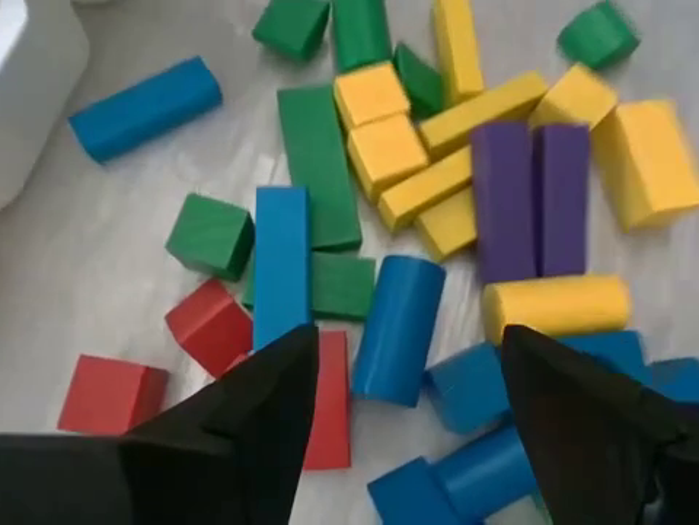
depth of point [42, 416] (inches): 8.5
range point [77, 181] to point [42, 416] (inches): 4.6
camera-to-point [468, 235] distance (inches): 9.1
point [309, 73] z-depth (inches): 10.7
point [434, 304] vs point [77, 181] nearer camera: point [434, 304]
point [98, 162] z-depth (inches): 9.8
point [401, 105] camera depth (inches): 9.2
